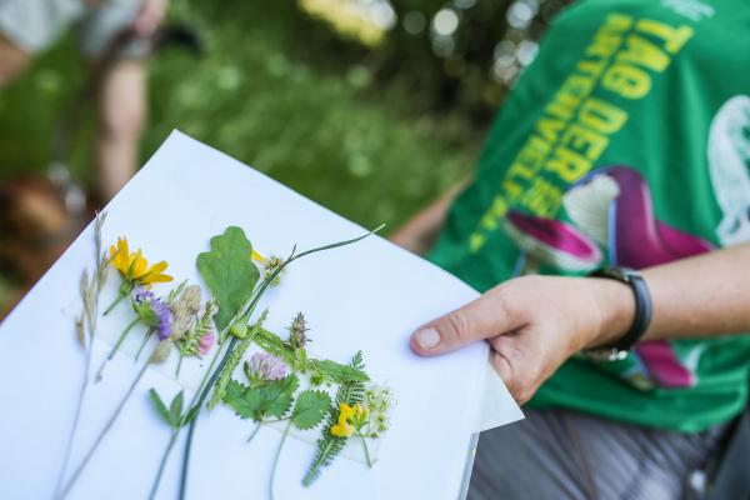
[INFO] point <408, 393> → the green leafy sprig at <328, 438> length (millimetres): 57
[INFO] point <739, 124> / the black wristwatch at <636, 320> distance (millimetres): 163
[INFO] depth reading for the black wristwatch at <636, 320> (millimetres): 671
[INFO] the green leafy sprig at <328, 438> depth estimate (millimetres): 560
[INFO] point <236, 386> depth (millimetres): 554
[INFO] point <739, 124> vs point <408, 393> closest: point <408, 393>
[INFO] point <690, 59> distance to camera (millimetres): 728
